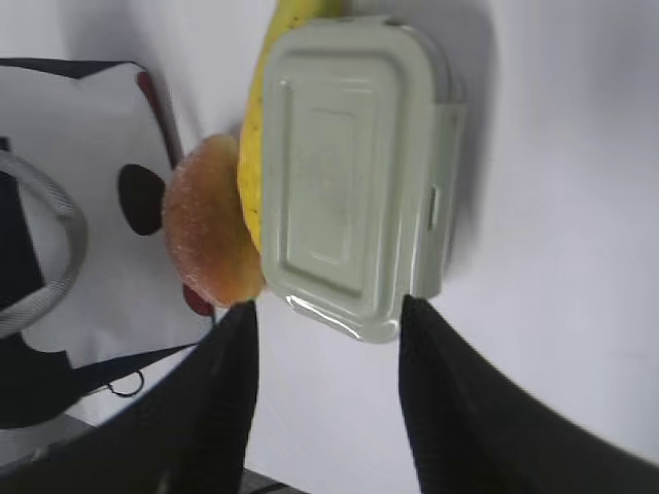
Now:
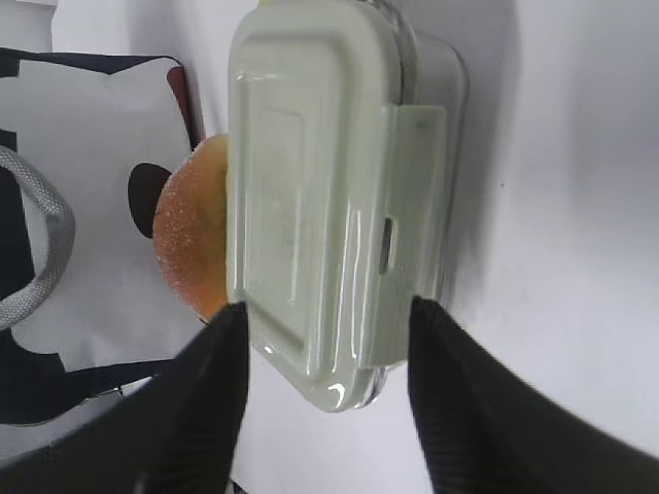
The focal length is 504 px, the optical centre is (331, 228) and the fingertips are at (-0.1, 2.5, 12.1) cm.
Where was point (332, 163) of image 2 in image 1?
[389, 148]
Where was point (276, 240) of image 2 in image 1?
[326, 213]
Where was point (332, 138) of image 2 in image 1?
[389, 130]
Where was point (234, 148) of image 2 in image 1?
[275, 143]
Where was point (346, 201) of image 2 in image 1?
[401, 177]
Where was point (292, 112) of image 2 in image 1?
[343, 112]
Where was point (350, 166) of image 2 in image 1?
[404, 150]
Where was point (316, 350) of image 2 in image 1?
[374, 294]
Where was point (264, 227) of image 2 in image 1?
[313, 205]
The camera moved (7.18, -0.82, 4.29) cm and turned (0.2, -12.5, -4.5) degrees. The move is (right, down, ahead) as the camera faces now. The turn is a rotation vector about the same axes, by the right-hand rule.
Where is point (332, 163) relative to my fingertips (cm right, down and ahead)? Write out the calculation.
In image 1: (389, 148)
Lens distortion: small
Without the rotation = (389, 148) rotated by (-0.2, 12.5, 4.5) degrees = (512, 155)
Parallax in x = 512 - 332 = 180 px
Pixels from centre = 512 - 331 = 181 px
Depth = (focal length * move right - pixels from centre * move ahead) / parallax = (504 * 7.18 - 181 * 4.29) / 180 = (3618.72 - 776.49) / 180 = 2842.23 / 180 = 15.8 cm
Right of the camera = (x - centre x) * depth / focal length = (332 - 331) * 15.8 / 504 = 0.0 cm
Down from the camera = (y - centre y) * depth / focal length = (163 - 228) * 15.8 / 504 = -2.0 cm
Offset = (right, down, depth) - fingertips = (0.0, -2.0, 15.8) - (-0.1, 2.5, 12.1) = (0.1, -4.5, 3.7) cm
Is that point where the fingertips would close? no
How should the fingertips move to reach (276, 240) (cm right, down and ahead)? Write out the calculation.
In image 1: (326, 213)
Lens distortion: small
Without the rotation = (326, 213) rotated by (-0.2, 12.5, 4.5) degrees = (439, 218)
Parallax in x = 439 - 276 = 163 px
Pixels from centre = 439 - 331 = 108 px
Depth = (focal length * move right - pixels from centre * move ahead) / parallax = (504 * 7.18 - 108 * 4.29) / 163 = (3618.72 - 463.32) / 163 = 3155.4 / 163 = 19.4 cm
Right of the camera = (x - centre x) * depth / focal length = (276 - 331) * 19.4 / 504 = -2.1 cm
Down from the camera = (y - centre y) * depth / focal length = (240 - 228) * 19.4 / 504 = 0.5 cm
Offset = (right, down, depth) - fingertips = (-2.1, 0.5, 19.4) - (-0.1, 2.5, 12.1) = (-2.0, -2.0, 7.3) cm
Is that point where the fingertips would close? no
